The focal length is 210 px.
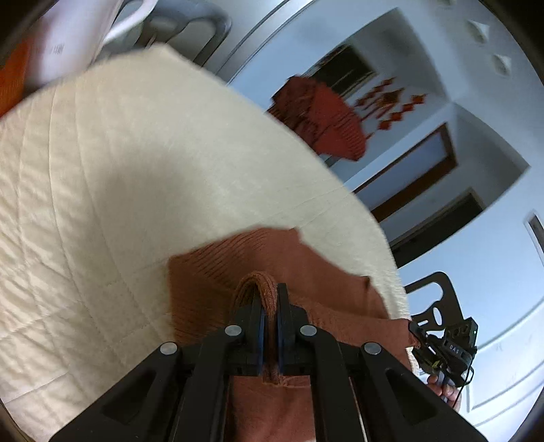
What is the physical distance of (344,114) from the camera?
0.747 m

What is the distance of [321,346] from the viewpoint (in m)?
0.067

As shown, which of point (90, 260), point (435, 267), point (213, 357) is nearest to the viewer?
point (213, 357)

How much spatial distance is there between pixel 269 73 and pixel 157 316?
1763 mm

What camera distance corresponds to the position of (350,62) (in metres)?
2.321

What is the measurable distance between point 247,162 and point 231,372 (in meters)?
0.237

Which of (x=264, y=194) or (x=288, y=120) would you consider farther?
(x=288, y=120)

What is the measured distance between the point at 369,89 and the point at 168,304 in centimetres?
365.7

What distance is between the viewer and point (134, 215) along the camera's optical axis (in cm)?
11.9

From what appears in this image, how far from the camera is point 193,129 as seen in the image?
0.215 metres

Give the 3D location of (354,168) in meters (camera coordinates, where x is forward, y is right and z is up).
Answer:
(2.212, 1.016, 0.758)

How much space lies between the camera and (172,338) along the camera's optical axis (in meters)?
0.097

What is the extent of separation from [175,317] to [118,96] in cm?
23.9

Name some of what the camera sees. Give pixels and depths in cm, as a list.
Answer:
- cream quilted bed (102,187): 10.9 cm

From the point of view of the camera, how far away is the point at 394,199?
289.5 cm

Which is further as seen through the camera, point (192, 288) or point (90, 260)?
point (192, 288)

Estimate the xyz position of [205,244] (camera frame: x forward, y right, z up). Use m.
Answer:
(0.148, -0.045, -0.008)

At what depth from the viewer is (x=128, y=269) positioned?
0.327ft
